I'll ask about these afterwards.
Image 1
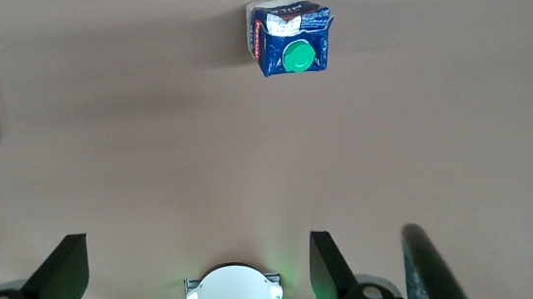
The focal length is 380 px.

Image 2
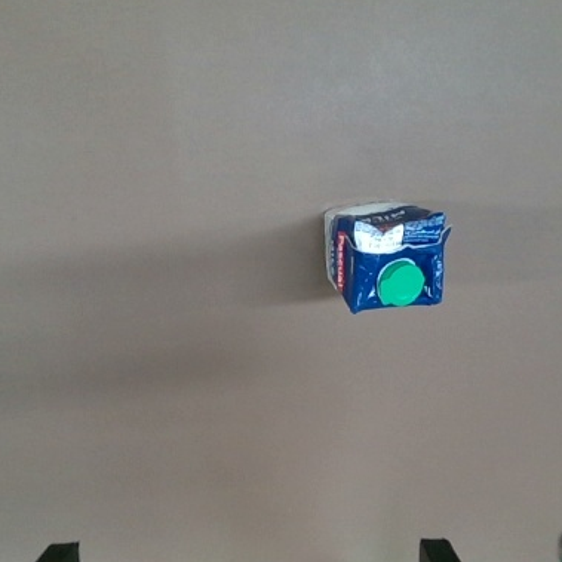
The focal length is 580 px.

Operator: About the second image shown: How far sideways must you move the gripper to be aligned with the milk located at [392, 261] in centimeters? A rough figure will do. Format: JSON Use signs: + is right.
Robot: {"right_cm": 8}
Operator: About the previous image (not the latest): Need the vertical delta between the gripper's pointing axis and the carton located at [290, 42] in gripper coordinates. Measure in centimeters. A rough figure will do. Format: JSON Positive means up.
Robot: {"up_cm": 9}
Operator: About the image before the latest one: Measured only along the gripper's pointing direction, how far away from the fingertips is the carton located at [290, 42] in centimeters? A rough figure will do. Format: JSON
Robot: {"result_cm": 23}
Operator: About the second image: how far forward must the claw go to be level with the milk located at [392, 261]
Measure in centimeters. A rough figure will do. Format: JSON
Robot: {"result_cm": 24}
